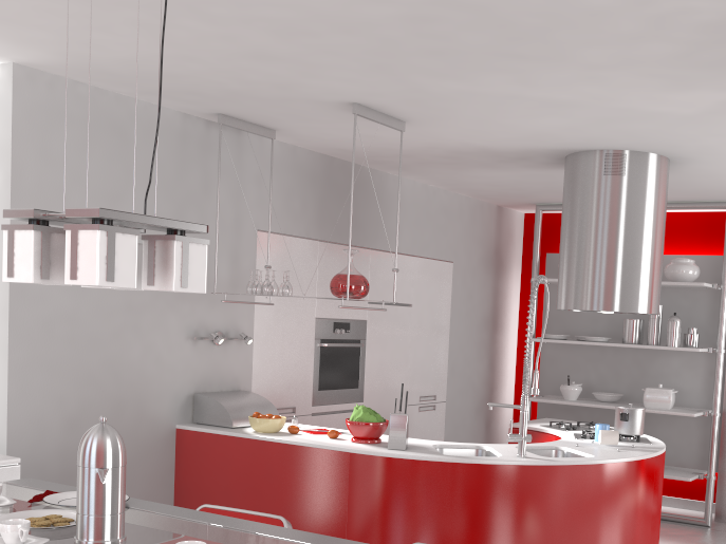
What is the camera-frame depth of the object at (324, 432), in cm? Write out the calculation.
Edge pixels: (300, 430), (343, 433)
Real size across the line of sight ≈ 24.5 cm
Apparent size = sqrt((343 - 300)^2 + (433 - 430)^2) = 43 px
Focal length ≈ 940 px
Depth = focal length * real size / apparent size = 940 * 24.5 / 43 = 535.6 cm
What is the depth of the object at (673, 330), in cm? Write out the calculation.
Edge pixels: (674, 312), (674, 347)
Real size across the line of sight ≈ 27.8 cm
Apparent size = 347 - 312 = 35 px
Depth = focal length * real size / apparent size = 940 * 27.8 / 35 = 746.6 cm
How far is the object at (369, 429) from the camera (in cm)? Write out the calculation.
Edge pixels: (345, 423), (388, 424)
Real size across the line of sight ≈ 23.0 cm
Apparent size = sqrt((388 - 345)^2 + (424 - 423)^2) = 43 px
Depth = focal length * real size / apparent size = 940 * 23.0 / 43 = 502.8 cm
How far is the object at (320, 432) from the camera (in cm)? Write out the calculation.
Edge pixels: (300, 430), (341, 434)
Real size across the line of sight ≈ 23.2 cm
Apparent size = sqrt((341 - 300)^2 + (434 - 430)^2) = 41 px
Depth = focal length * real size / apparent size = 940 * 23.2 / 41 = 531.9 cm
